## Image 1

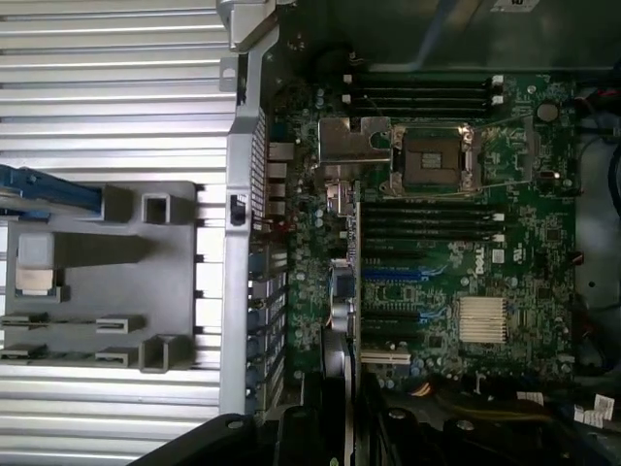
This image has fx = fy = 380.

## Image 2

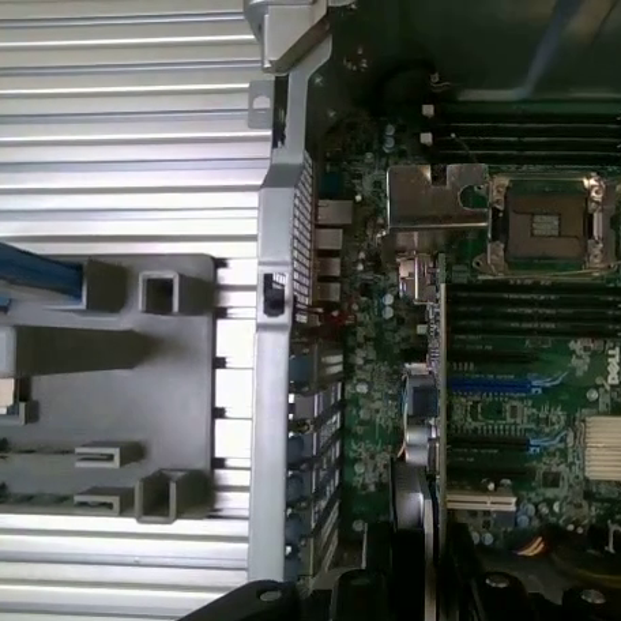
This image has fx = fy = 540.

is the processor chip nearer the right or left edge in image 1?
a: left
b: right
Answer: b
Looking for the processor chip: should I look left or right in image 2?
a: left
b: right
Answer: b
